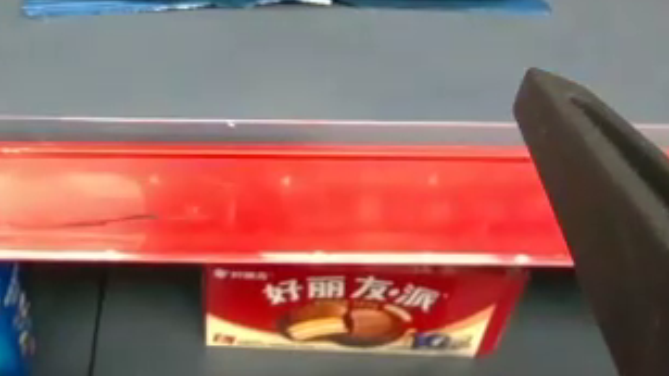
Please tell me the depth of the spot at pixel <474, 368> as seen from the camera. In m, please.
In camera coordinates, the spot at pixel <474, 368> has a depth of 0.670 m.
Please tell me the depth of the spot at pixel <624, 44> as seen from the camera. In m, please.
In camera coordinates, the spot at pixel <624, 44> has a depth of 0.295 m.
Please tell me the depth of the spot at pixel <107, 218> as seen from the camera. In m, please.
In camera coordinates, the spot at pixel <107, 218> has a depth of 0.229 m.
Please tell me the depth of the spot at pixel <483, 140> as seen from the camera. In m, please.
In camera coordinates, the spot at pixel <483, 140> has a depth of 0.250 m.
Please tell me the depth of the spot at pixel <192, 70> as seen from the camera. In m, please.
In camera coordinates, the spot at pixel <192, 70> has a depth of 0.251 m.
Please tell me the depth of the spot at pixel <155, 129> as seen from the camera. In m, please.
In camera coordinates, the spot at pixel <155, 129> has a depth of 0.229 m.
